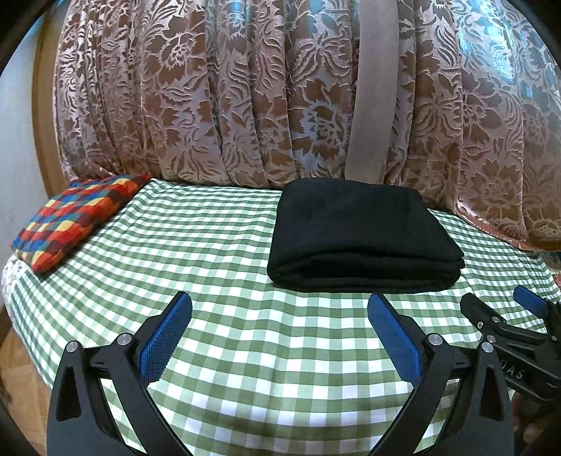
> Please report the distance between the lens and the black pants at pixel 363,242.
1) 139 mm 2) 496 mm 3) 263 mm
3) 263 mm
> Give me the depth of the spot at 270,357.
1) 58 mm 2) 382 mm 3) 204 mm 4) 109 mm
3) 204 mm
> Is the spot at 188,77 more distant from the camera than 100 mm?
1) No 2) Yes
2) Yes
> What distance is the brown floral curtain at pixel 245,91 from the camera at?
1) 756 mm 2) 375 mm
2) 375 mm
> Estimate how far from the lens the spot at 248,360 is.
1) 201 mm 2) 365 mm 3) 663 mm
1) 201 mm
